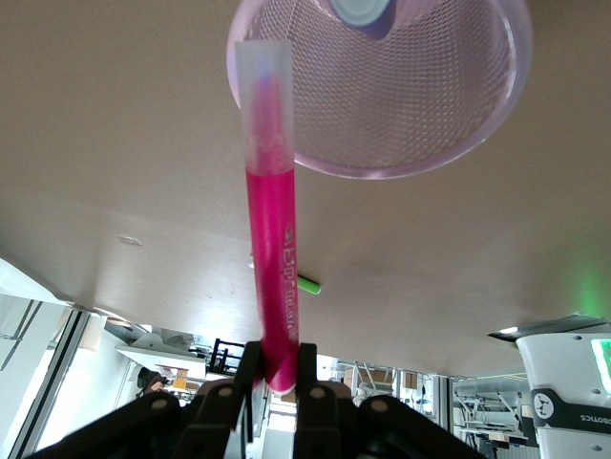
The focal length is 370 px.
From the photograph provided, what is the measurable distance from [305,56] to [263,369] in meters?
0.140

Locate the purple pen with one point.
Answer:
(360, 12)

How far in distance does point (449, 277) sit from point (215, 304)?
1.582ft

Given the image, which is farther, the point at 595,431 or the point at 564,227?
the point at 595,431

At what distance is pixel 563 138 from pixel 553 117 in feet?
0.076

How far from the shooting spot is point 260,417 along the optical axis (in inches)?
6.51

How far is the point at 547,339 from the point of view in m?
0.583

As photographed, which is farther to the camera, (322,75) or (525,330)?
(525,330)

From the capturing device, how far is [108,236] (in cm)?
51.5

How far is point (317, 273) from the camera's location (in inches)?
20.59

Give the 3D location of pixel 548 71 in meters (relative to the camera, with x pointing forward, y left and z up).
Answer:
(0.203, -0.134, 0.089)

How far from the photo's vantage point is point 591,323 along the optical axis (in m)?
0.544

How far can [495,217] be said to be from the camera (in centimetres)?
33.7

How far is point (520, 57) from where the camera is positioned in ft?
0.336

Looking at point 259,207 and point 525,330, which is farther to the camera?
point 525,330

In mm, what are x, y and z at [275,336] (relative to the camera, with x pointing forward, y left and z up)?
(132, 12, -37)

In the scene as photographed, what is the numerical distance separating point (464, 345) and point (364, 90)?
2.440 ft

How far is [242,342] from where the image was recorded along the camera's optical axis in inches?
44.17

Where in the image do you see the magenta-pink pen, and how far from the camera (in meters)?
(273, 259), 0.114 meters
